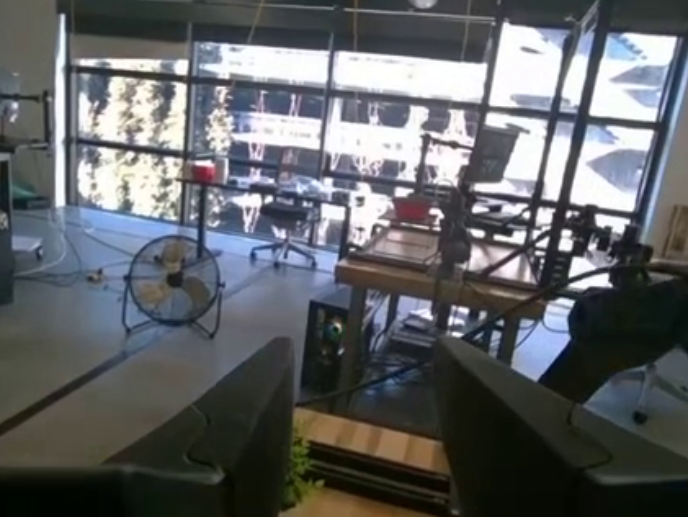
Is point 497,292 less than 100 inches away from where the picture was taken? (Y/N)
Y
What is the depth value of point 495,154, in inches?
131.2 inches
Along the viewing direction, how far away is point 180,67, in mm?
4831 millimetres
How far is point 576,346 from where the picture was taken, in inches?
20.3 inches
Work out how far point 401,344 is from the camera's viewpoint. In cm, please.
283.9 centimetres
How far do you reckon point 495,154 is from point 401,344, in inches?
53.8 inches
